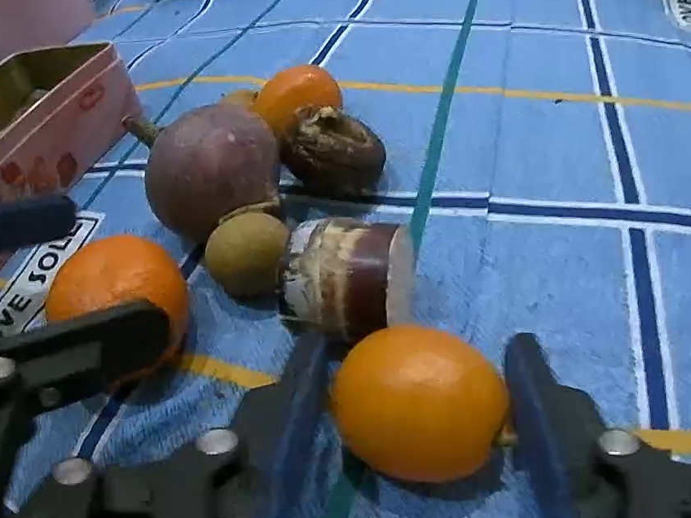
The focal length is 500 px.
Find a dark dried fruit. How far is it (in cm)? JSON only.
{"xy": [332, 150], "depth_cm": 17.0}
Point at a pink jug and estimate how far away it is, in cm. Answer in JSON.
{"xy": [15, 2], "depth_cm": 34.9}
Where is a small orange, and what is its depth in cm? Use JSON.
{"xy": [417, 403], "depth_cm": 9.4}
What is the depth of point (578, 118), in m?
0.21
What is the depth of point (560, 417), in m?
0.09
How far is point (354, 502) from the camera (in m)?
0.10
